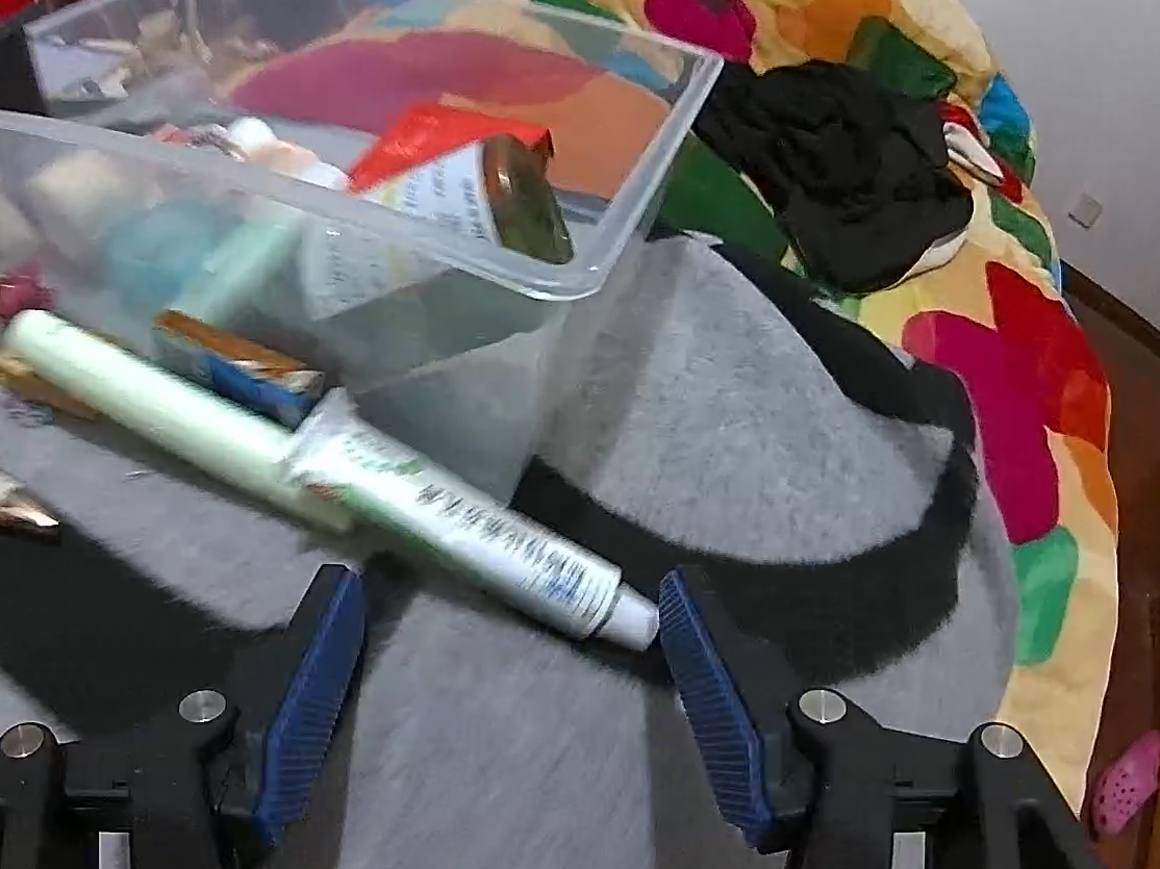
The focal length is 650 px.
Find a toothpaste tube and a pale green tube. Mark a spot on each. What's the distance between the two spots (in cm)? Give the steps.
Toothpaste tube: at (348, 461), depth ≈ 12.4 cm
Pale green tube: at (220, 438), depth ≈ 13.2 cm
Difference across the image ≈ 3.2 cm
Depth difference = 13.2 − 12.4 = 0.8 cm
Distance = √(difference across the image² + depth difference²) = √(3.2² + 0.8²) = 3.3 cm
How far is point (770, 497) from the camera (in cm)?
15.9
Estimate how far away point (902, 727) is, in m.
0.12
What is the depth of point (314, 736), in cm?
8.1
